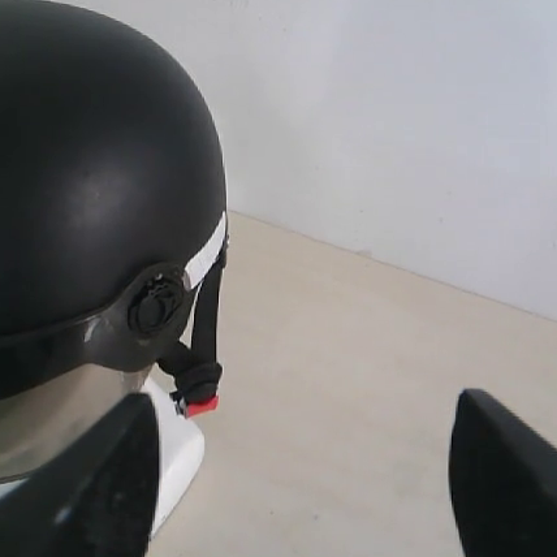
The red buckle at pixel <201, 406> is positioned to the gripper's left.
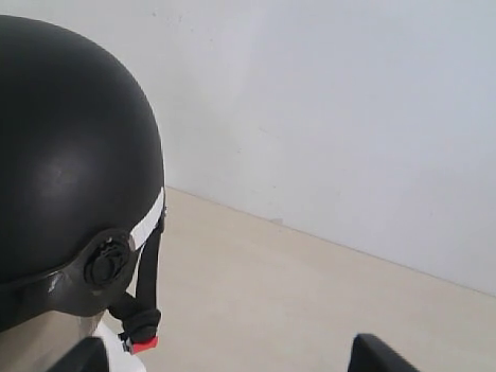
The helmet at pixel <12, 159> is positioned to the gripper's left.
